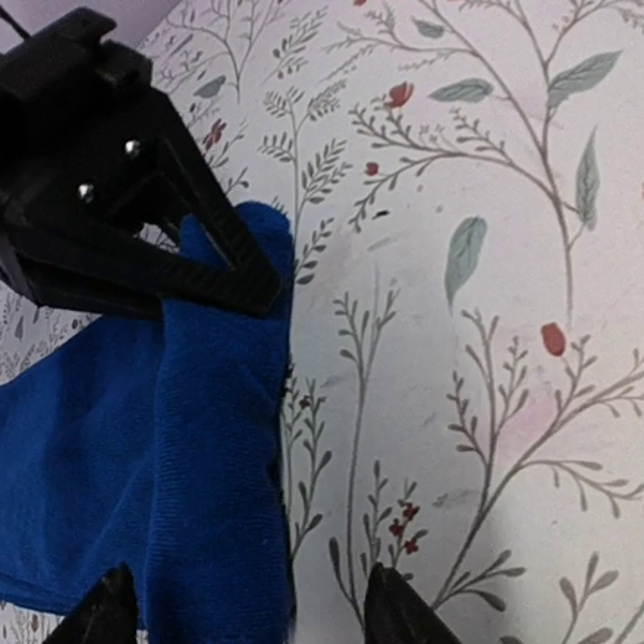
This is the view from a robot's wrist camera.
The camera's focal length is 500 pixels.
**Question:** Splitting the image down the middle, would the right piece hold less or more of the fabric seen at column 520, row 530 than the left piece?
**Answer:** more

**Question:** Is the claim 'the blue towel seen at column 134, row 442 is not on the right side of the photo' correct?
**Answer:** yes

**Question:** To push the blue towel seen at column 134, row 442 off the nearer of the photo's left and right edges, which side of it do I poke, right or left?
**Answer:** right

